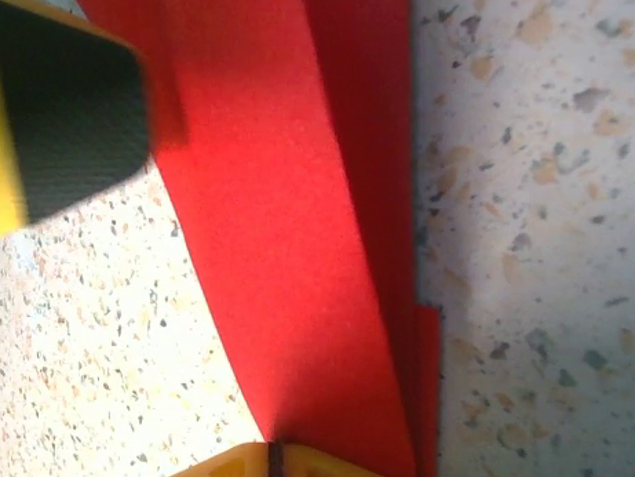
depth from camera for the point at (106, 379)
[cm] Estimated at 13.3 cm.
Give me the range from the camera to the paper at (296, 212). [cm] About 7.8 cm.
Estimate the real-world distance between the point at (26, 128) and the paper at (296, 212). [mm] I get 37 mm.
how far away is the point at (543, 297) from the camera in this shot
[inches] Approximately 2.6 in.
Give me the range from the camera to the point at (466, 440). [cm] 7.2 cm or so.
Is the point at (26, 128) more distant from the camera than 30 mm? yes
